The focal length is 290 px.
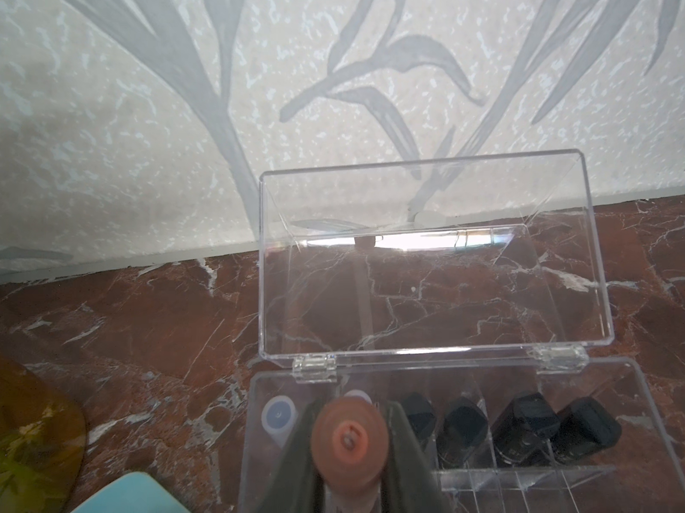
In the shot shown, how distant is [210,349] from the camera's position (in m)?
0.27

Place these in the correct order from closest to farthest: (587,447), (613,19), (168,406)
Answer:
1. (587,447)
2. (168,406)
3. (613,19)

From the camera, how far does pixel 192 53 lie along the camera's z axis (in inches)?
10.08

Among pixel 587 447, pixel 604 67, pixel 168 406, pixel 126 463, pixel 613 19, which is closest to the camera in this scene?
pixel 587 447

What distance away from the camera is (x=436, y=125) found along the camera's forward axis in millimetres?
314

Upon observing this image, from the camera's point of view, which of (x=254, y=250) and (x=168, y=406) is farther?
(x=254, y=250)

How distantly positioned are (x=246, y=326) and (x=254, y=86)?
0.706 ft

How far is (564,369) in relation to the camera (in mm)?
135

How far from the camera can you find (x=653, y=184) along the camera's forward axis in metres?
0.39

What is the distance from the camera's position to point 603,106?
315 mm

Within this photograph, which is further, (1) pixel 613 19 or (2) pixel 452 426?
(1) pixel 613 19

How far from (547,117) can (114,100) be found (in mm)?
446

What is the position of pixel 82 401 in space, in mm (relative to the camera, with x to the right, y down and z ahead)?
(-214, 112, 245)

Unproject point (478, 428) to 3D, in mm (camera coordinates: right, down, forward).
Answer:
(65, 76, 135)

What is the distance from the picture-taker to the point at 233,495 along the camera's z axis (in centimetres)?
19.1

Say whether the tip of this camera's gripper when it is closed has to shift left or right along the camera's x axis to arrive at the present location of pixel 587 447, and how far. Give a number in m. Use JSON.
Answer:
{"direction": "right", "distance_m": 0.112}

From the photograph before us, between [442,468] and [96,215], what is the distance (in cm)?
42.6

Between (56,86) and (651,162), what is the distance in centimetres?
67.1

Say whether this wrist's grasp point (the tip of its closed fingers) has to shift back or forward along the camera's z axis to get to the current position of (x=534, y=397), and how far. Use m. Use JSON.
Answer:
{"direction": "forward", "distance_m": 0.045}

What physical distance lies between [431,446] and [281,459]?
0.356 ft

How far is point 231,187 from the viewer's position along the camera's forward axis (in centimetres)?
34.2

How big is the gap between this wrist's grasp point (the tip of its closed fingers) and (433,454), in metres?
0.08

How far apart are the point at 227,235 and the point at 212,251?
0.099 feet

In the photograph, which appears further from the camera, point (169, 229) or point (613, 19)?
point (169, 229)

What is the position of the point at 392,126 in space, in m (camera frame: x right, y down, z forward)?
(0.055, -0.133, 0.311)

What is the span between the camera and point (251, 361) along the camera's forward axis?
25.4 centimetres

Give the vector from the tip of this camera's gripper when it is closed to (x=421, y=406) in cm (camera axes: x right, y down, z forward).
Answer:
(3.6, 2.0, 4.6)
